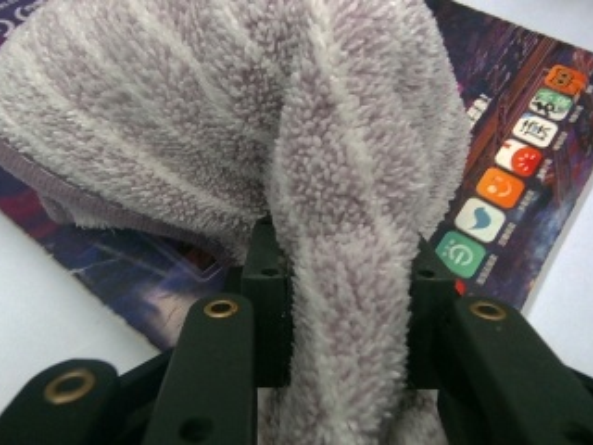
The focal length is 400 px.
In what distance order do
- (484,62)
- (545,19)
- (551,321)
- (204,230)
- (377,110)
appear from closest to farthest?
(377,110)
(204,230)
(551,321)
(484,62)
(545,19)

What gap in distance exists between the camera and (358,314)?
67mm

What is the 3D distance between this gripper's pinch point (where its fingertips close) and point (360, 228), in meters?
0.04

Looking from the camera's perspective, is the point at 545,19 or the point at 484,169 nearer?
the point at 484,169

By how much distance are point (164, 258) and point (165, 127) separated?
0.177 feet

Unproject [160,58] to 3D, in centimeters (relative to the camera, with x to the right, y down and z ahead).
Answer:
(-2.6, -3.2, 7.7)

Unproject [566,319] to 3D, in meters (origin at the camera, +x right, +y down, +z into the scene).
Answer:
(0.080, 0.029, 0.120)

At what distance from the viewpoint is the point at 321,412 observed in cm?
6.5

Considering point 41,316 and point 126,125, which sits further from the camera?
point 41,316

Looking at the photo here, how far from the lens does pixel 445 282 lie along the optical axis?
0.07 metres

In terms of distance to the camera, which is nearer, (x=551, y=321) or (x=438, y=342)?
(x=438, y=342)

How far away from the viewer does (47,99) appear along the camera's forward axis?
8.2 cm

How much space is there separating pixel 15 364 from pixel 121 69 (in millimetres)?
98

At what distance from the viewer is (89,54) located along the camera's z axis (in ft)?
0.26

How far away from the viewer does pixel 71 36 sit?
7.9 centimetres

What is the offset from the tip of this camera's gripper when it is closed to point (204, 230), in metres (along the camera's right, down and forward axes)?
(-0.030, -0.006, -0.016)

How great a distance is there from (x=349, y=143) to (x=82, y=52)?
0.06 m

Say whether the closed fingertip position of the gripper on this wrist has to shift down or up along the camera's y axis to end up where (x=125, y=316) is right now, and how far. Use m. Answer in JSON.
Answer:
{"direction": "down", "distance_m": 0.020}

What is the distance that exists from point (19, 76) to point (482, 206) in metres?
0.13

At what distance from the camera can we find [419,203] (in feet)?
0.25

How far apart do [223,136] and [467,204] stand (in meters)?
0.09

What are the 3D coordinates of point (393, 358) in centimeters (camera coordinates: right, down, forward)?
(1.6, 2.3, 6.8)

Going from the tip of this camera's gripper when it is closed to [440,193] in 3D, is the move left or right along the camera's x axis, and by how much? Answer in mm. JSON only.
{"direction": "right", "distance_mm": 26}

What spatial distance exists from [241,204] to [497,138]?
0.329 ft

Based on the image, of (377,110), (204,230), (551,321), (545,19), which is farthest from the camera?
(545,19)

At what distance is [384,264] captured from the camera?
7.0cm

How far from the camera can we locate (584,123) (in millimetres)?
144
